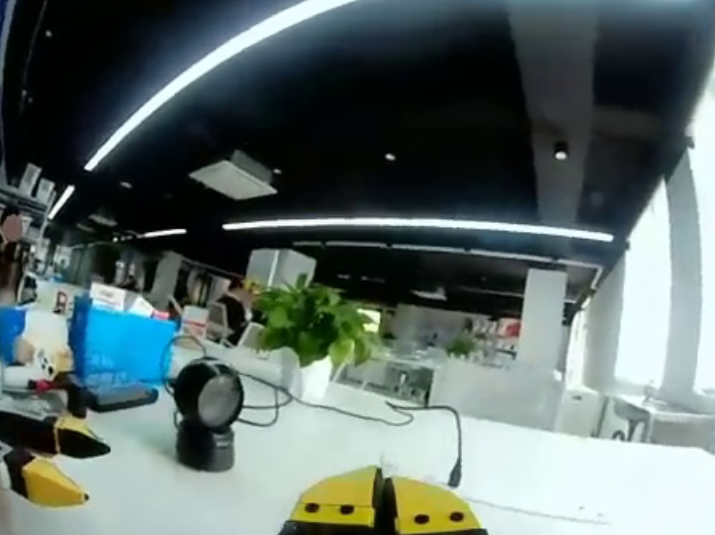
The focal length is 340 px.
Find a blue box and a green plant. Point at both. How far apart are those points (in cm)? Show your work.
Blue box: pixel (121, 349), depth ~ 48.6 cm
Green plant: pixel (310, 321), depth ~ 83.5 cm
Offset in the image plane ~ 31.4 cm
Depth offset = 83.5 - 48.6 = 34.9 cm
Straight-line distance = sqrt(offset in the image plane**2 + depth offset**2) = sqrt(31.4**2 + 34.9**2) = 46.9 cm
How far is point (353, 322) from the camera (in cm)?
87.3
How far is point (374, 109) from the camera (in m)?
2.512
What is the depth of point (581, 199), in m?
3.079
